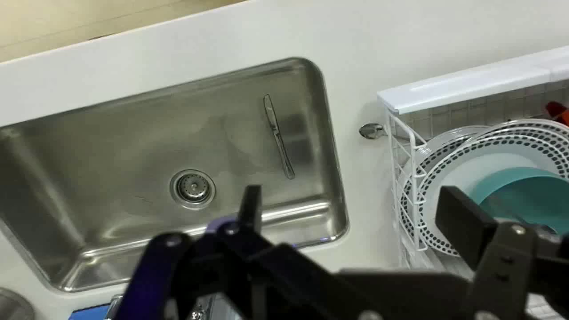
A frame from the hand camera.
The drain seen at (192, 187): how wide?
11.2 cm
Report the depth value at the drain seen at (192, 187).
84.0 cm
